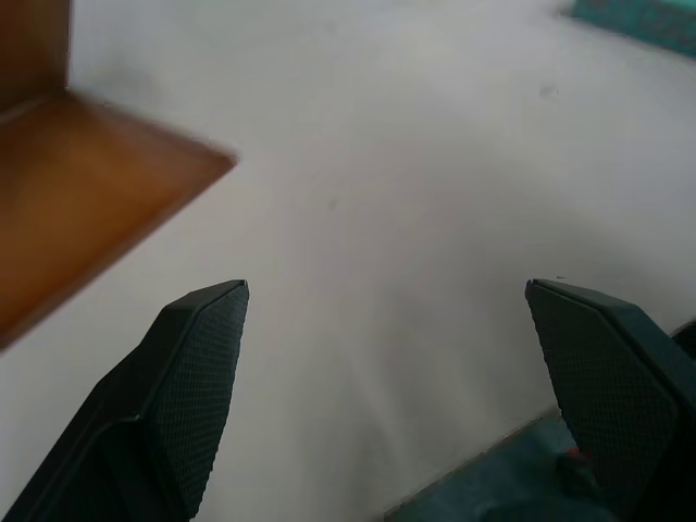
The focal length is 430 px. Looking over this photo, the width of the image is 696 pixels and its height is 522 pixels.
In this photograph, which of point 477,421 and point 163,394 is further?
point 477,421

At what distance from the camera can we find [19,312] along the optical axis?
0.209 m

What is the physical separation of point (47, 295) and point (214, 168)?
0.115 m

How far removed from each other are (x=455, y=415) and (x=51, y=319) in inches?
7.59

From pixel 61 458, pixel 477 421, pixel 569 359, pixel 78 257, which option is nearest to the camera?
pixel 61 458

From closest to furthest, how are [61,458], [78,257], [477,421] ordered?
[61,458] → [477,421] → [78,257]

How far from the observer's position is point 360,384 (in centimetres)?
17.6

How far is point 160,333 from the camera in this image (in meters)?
0.072

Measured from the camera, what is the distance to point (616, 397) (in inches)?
2.72

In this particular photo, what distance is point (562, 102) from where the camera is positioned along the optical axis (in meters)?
0.290

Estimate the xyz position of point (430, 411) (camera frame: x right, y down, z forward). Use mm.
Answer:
(32, 58, 168)

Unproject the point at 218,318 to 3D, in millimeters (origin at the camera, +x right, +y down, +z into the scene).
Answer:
(-25, 11, 84)

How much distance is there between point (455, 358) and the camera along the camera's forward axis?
0.179 meters

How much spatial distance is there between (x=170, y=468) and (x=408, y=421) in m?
0.119

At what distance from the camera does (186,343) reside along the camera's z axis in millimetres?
70

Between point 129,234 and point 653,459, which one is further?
point 129,234

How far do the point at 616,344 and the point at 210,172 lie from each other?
24.4 centimetres

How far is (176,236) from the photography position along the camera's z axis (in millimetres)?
236

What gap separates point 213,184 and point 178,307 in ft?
0.644

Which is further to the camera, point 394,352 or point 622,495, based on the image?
point 394,352

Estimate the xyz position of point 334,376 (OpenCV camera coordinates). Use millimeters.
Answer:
(-6, 47, 178)

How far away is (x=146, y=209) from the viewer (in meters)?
0.245

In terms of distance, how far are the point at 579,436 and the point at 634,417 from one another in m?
0.016
